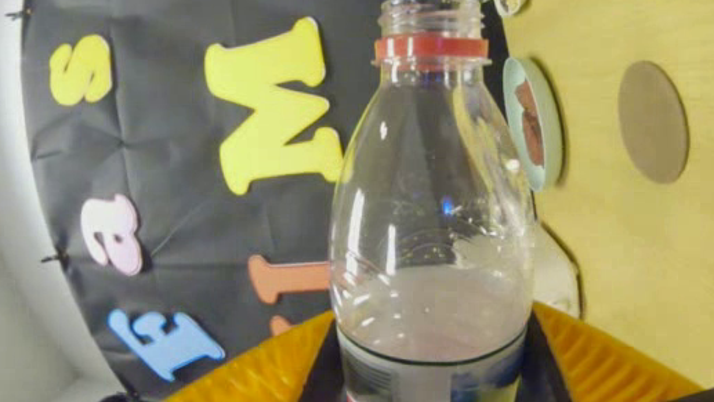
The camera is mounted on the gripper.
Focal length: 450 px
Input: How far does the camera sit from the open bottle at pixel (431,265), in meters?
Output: Around 0.10m.
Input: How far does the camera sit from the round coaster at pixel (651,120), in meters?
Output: Around 0.31m.
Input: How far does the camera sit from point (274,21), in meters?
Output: Around 0.84m.
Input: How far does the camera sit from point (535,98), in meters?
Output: Around 0.52m.
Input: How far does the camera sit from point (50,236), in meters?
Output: Around 1.23m.
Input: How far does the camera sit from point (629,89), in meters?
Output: Around 0.34m.
